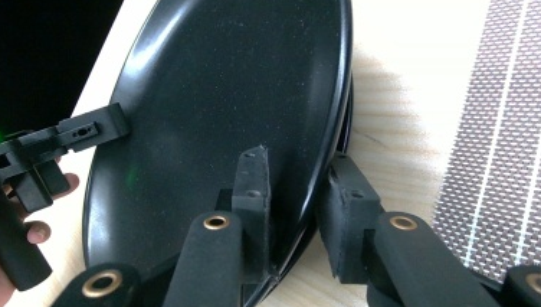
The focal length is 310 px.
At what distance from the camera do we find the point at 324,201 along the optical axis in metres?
0.087

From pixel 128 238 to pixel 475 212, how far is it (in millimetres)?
182

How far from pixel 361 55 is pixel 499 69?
0.062 metres

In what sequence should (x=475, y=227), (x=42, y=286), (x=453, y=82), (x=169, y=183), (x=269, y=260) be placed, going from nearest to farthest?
(x=269, y=260)
(x=475, y=227)
(x=453, y=82)
(x=169, y=183)
(x=42, y=286)

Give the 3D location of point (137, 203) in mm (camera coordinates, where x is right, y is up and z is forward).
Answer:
(-86, -33, 200)

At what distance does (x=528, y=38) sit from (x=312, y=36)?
0.081 m

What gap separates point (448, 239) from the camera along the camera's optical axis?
0.113 m

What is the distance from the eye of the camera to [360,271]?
76mm

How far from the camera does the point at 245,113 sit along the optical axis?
16.1 centimetres

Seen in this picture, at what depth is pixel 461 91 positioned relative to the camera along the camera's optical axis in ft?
0.417

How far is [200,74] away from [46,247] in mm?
296

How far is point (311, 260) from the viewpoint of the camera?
144 mm

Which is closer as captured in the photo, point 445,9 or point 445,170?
point 445,170

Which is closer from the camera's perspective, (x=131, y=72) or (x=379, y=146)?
(x=379, y=146)

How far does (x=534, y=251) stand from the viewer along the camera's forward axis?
3.86 inches

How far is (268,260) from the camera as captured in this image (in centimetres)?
7.8

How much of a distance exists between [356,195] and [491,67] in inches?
3.61

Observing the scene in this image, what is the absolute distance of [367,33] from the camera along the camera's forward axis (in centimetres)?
16.6

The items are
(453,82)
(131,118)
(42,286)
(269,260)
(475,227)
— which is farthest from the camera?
(42,286)

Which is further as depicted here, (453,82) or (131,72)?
(131,72)

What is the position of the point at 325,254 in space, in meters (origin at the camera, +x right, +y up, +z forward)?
(0.025, -0.045, 0.141)

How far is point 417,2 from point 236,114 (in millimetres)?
105

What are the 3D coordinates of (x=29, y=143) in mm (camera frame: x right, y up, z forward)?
(-152, 6, 192)
